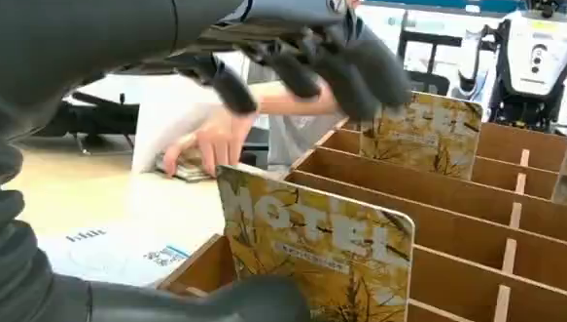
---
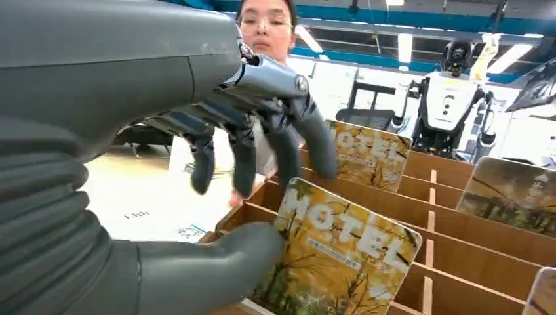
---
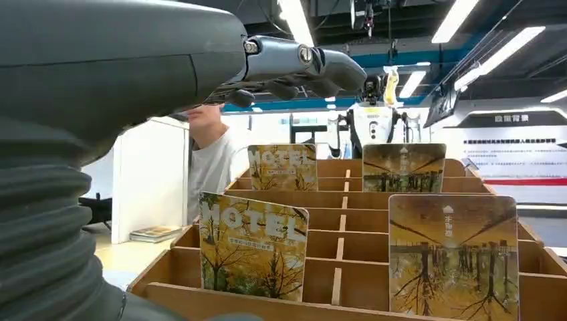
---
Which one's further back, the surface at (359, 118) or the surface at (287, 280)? The surface at (359, 118)
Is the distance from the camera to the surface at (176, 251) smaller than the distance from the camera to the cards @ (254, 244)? No
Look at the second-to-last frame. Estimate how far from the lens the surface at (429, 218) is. 0.150 m
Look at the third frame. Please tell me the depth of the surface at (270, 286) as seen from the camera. 0.125 m
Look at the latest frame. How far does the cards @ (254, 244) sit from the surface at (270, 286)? 0.021 m
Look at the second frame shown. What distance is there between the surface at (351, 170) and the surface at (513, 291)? 0.095 m
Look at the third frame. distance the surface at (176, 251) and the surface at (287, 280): 0.067 m
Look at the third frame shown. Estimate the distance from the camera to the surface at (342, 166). 0.236 m
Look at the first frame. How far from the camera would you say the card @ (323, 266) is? 0.101 m
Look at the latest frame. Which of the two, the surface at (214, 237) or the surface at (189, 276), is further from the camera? The surface at (189, 276)
